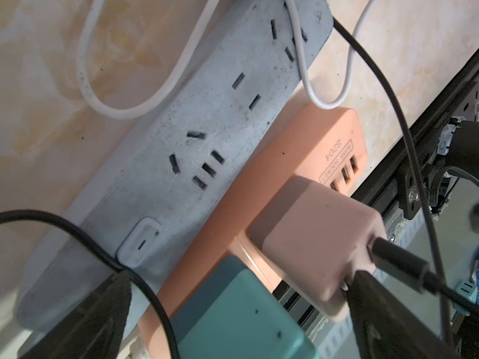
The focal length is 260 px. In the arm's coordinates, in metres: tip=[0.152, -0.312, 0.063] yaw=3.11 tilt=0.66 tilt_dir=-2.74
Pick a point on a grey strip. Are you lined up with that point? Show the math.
Grey strip: at (224, 120)
Where the gripper would land if it went straight down: (198, 250)
Offset right in the picture ≈ 0.011 m
Offset up in the picture ≈ 0.055 m
Picture right, in the arm's axes = (cos(yaw), sin(yaw)) = (cos(3.11), sin(3.11)) = (-1.000, 0.032)
Picture up, in the arm's axes = (-sin(yaw), cos(yaw)) = (-0.032, -1.000)
Move = offset right · picture right + offset up · picture up = 0.011 · (-1.000, 0.032) + 0.055 · (-0.032, -1.000) = (-0.013, -0.055) m
New position = tip + move = (0.152, -0.312) + (-0.013, -0.055) = (0.139, -0.367) m
Length of the move = √((-0.013)² + (-0.055)²) = 0.057 m
Lined up (within 0.02 m)? 0.057 ≥ 0.02, so no
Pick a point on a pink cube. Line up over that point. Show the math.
Pink cube: at (315, 240)
Where the gripper would land if it went straight down: (198, 250)
Offset right in the picture ≈ 0.033 m
Offset up in the picture ≈ 0.012 m
Picture right, in the arm's axes = (cos(yaw), sin(yaw)) = (cos(3.11), sin(3.11)) = (-1.000, 0.032)
Picture up, in the arm's axes = (-sin(yaw), cos(yaw)) = (-0.032, -1.000)
Move = offset right · picture right + offset up · picture up = 0.033 · (-1.000, 0.032) + 0.012 · (-0.032, -1.000) = (-0.033, -0.011) m
New position = tip + move = (0.152, -0.312) + (-0.033, -0.011) = (0.119, -0.323) m
Length of the move = √((-0.033)² + (-0.011)²) = 0.035 m
Lined up before the move (within 0.02 m)? 0.035 ≥ 0.02, so no
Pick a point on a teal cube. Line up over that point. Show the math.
Teal cube: at (243, 319)
Where the gripper would land if it went straight down: (198, 250)
Offset right in the picture ≈ 0.000 m
Offset up in the picture ≈ -0.008 m
Picture right, in the arm's axes = (cos(yaw), sin(yaw)) = (cos(3.11), sin(3.11)) = (-1.000, 0.032)
Picture up, in the arm's axes = (-sin(yaw), cos(yaw)) = (-0.032, -1.000)
Move = offset right · picture right + offset up · picture up = 0.000 · (-1.000, 0.032) + (-0.008) · (-0.032, -1.000) = (0.000, 0.008) m
New position = tip + move = (0.152, -0.312) + (0.000, 0.008) = (0.152, -0.304) m
Length of the move = √(0.000² + 0.008²) = 0.008 m
Lined up before the move (within 0.02 m)? 0.008 < 0.02, so yes
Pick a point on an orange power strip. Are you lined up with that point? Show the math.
Orange power strip: at (311, 159)
Where the gripper would land if it went straight down: (198, 250)
Offset right in the picture ≈ 0.066 m
Offset up in the picture ≈ 0.031 m
Picture right, in the arm's axes = (cos(yaw), sin(yaw)) = (cos(3.11), sin(3.11)) = (-1.000, 0.032)
Picture up, in the arm's axes = (-sin(yaw), cos(yaw)) = (-0.032, -1.000)
Move = offset right · picture right + offset up · picture up = 0.066 · (-1.000, 0.032) + 0.031 · (-0.032, -1.000) = (-0.067, -0.029) m
New position = tip + move = (0.152, -0.312) + (-0.067, -0.029) = (0.085, -0.341) m
Length of the move = √((-0.067)² + (-0.029)²) = 0.073 m
Lined up (within 0.02 m)? 0.073 ≥ 0.02, so no
